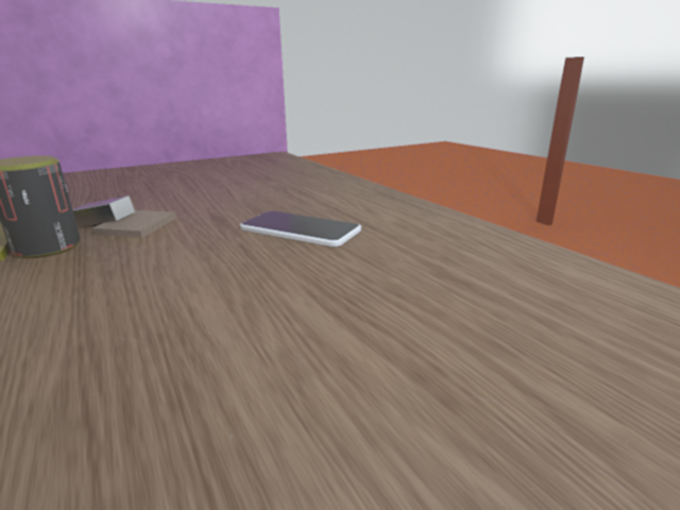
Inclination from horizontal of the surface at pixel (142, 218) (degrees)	0
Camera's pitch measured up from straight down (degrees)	67
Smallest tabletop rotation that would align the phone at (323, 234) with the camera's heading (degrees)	62
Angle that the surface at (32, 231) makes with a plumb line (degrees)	0
